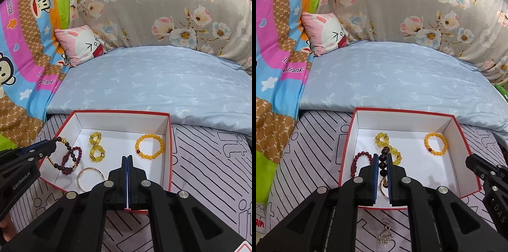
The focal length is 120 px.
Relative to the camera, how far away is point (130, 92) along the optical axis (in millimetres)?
360

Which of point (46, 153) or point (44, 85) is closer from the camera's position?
point (46, 153)

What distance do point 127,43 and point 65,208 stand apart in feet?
3.567

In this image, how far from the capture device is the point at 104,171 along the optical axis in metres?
0.227

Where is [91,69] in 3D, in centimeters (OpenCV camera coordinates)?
(-18.3, -30.4, 57.9)

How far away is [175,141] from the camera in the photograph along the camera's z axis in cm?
25.4

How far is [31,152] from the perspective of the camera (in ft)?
0.327

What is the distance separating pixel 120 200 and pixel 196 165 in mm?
203

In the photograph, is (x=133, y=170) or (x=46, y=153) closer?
(x=133, y=170)

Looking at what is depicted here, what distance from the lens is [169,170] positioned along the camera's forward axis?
0.154 meters

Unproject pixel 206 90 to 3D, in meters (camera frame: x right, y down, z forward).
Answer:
(0.284, -0.127, 0.343)

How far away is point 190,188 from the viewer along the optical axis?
17.5 cm

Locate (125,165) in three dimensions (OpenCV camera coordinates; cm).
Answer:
(0.0, 3.6, 10.3)

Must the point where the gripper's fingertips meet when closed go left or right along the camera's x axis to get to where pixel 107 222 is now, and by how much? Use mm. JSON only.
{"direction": "left", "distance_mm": 35}

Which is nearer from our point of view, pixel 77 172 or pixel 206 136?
pixel 77 172

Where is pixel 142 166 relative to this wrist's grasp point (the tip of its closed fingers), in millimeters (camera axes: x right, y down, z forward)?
(30, 38, 99)

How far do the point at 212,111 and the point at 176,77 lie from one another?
0.224 m

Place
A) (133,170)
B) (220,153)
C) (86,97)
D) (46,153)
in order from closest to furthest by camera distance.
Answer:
(133,170) → (46,153) → (220,153) → (86,97)

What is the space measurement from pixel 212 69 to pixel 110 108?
0.648 m

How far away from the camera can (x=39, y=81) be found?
0.442 metres

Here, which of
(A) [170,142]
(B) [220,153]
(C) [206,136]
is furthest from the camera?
(C) [206,136]

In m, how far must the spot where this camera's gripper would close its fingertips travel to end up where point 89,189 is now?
0.131

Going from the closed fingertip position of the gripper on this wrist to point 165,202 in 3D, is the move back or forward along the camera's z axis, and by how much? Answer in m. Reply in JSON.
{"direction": "back", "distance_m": 0.071}

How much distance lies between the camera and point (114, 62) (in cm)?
61.9

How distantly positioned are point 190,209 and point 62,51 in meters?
0.963

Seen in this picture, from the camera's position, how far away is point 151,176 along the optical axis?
8.20 inches
